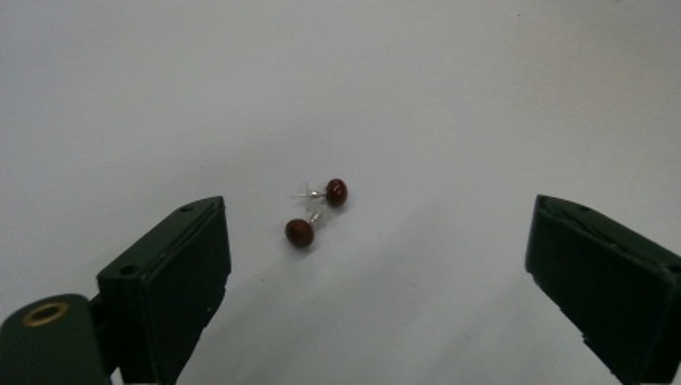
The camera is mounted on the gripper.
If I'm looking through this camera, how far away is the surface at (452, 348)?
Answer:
Estimated at 0.116 metres.
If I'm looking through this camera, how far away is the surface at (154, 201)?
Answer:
Estimated at 0.138 metres.
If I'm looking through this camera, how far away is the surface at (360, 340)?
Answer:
Estimated at 0.116 metres.
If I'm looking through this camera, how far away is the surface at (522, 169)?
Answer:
Estimated at 0.164 metres.
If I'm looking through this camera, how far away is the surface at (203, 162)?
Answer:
Estimated at 0.150 metres.
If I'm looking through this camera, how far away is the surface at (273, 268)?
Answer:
Estimated at 0.127 metres.
